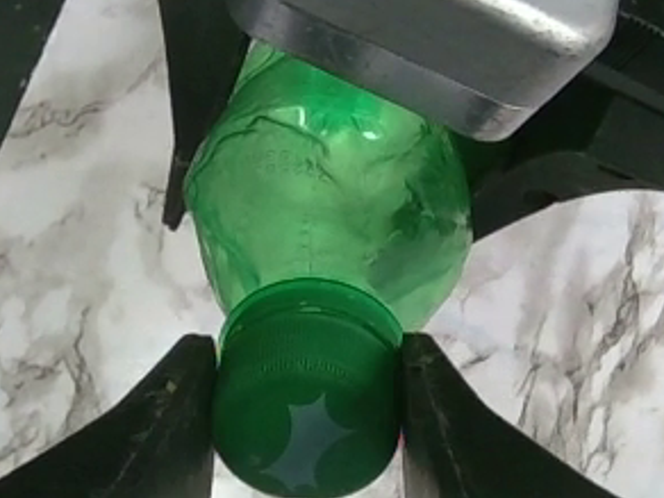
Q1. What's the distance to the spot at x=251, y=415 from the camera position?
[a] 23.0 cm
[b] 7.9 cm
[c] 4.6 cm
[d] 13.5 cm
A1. d

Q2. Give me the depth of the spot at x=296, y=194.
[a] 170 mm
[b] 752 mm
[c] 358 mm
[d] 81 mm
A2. a

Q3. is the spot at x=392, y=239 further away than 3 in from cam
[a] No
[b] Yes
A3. b

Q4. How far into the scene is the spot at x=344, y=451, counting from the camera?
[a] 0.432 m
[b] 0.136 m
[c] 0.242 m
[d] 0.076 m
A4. b

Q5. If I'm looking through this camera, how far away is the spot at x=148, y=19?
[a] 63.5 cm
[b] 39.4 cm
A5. b

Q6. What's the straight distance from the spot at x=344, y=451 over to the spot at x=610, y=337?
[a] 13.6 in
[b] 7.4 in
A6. a

